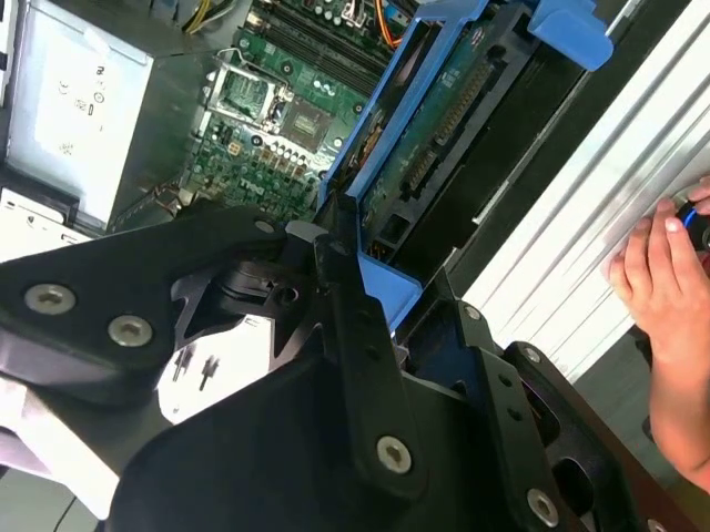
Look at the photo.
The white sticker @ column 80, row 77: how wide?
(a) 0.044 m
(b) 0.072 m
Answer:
(a)
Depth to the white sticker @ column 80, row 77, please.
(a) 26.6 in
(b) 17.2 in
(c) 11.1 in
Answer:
(c)
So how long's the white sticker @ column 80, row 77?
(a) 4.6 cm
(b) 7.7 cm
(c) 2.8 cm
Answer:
(b)
